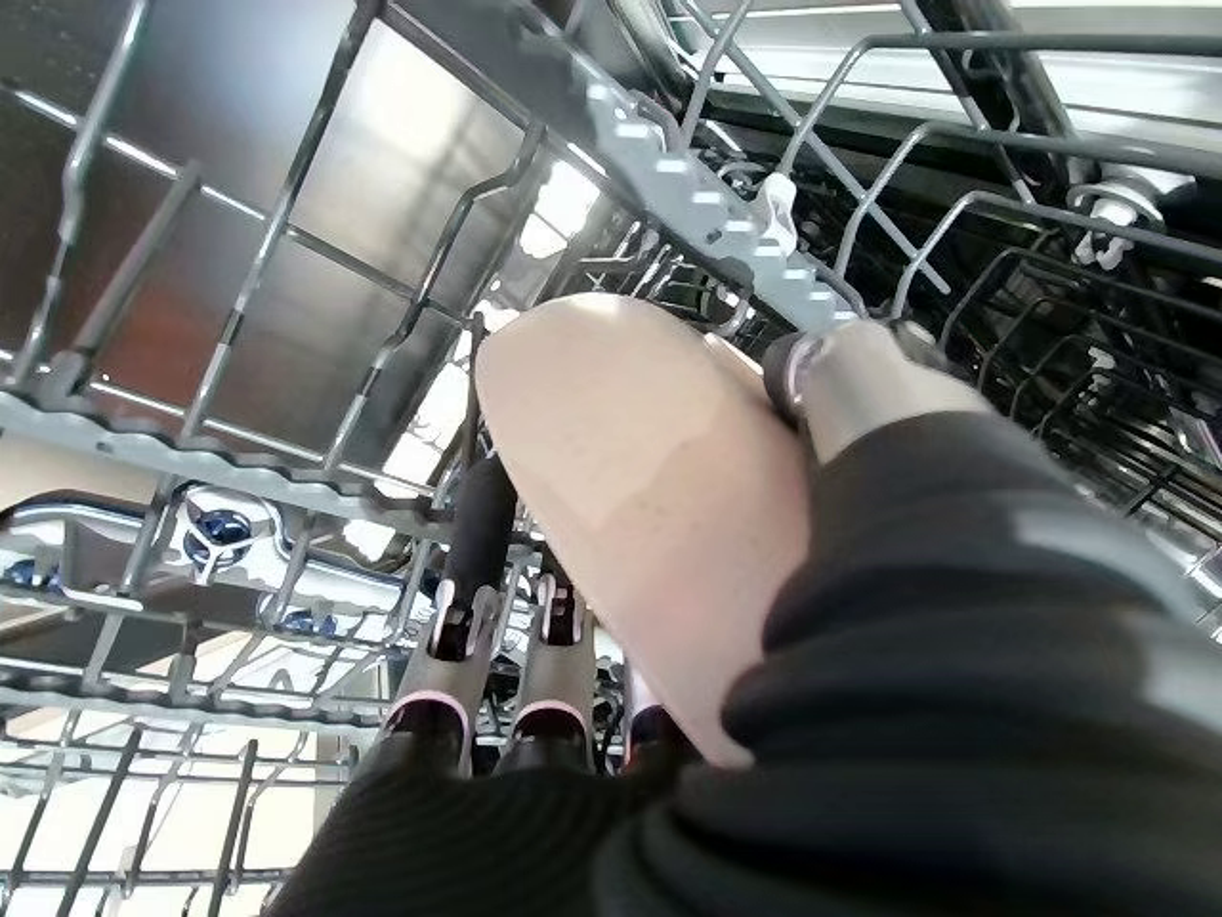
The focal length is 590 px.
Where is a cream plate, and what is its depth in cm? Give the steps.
Location: (631, 497)
Edge pixels: (569, 576), (791, 436)
Span in the image = √((791 - 569)² + (576 - 436)²) = 262 px
Physical span ≈ 3.7 cm
Depth = focal length · physical span / span in the image = 590 · 3.7 / 262 = 8.3 cm
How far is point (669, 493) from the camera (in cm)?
7.9
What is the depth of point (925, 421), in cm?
6.4
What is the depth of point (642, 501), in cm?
7.9
